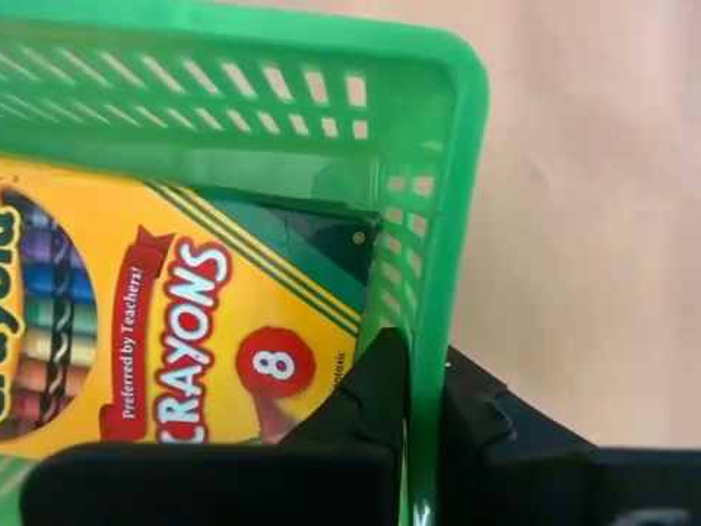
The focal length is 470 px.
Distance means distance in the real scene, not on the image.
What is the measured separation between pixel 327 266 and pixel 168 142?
5.9cm

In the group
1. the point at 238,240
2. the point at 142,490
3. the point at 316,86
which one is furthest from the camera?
the point at 238,240

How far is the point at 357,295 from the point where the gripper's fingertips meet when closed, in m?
0.022

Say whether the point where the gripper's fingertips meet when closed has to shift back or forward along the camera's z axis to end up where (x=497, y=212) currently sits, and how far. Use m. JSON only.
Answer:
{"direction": "forward", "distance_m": 0.026}

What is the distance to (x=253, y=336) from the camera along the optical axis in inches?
4.89

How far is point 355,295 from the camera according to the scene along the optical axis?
125 mm

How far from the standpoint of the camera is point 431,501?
80 mm

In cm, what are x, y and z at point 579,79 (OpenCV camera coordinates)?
(6.6, -5.3, 13.4)

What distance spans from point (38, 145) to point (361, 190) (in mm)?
94

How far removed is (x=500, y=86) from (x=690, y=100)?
5.6cm

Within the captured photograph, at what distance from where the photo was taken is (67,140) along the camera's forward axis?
5.42 inches

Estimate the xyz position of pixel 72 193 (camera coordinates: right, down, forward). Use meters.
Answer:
(-0.072, -0.018, 0.122)

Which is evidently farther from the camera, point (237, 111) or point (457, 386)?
point (237, 111)

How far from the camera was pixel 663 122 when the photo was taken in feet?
0.444

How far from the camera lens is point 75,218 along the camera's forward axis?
0.123 m

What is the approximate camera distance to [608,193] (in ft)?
0.445

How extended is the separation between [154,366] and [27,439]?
0.041 m

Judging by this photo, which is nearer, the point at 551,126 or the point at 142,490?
the point at 142,490

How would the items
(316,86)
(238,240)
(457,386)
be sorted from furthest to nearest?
(238,240)
(316,86)
(457,386)

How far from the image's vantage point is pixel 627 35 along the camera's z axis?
0.134 metres

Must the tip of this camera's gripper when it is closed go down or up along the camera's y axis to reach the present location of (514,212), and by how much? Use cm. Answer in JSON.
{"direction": "up", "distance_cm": 3.5}

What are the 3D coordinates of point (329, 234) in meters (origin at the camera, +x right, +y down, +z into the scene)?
(-0.006, -0.007, 0.124)

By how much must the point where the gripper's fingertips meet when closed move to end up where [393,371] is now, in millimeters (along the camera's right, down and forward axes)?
(-5, -2, -28)

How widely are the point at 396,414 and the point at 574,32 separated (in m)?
0.125

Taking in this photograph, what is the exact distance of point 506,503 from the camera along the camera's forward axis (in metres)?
0.051

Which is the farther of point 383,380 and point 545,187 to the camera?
point 545,187
